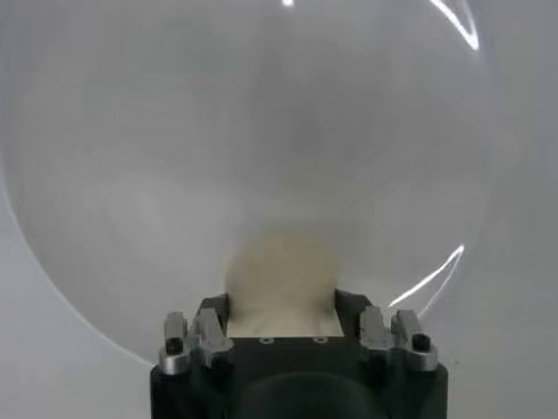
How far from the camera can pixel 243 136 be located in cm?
24.6

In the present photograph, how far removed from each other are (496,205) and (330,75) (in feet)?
0.556

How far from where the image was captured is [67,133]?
21.7 centimetres

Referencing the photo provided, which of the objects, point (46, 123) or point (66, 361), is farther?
point (66, 361)

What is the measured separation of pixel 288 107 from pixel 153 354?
0.603 ft

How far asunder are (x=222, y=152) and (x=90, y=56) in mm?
95

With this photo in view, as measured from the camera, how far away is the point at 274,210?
10.04 inches

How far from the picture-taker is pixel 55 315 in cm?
23.1

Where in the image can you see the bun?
(282, 271)

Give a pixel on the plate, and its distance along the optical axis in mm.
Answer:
(243, 137), 246 mm

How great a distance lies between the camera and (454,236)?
27.2cm

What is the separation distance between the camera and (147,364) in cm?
24.5

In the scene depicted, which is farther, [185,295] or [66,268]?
[185,295]

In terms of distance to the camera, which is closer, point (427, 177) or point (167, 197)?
point (167, 197)

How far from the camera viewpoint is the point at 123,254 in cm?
23.2

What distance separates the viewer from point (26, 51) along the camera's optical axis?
202 millimetres

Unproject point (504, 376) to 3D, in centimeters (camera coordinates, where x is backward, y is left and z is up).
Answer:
(-32.3, -19.4, -14.4)

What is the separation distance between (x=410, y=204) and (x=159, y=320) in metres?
0.191

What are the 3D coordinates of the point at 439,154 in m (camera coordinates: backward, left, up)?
(-0.272, -0.115, 0.039)
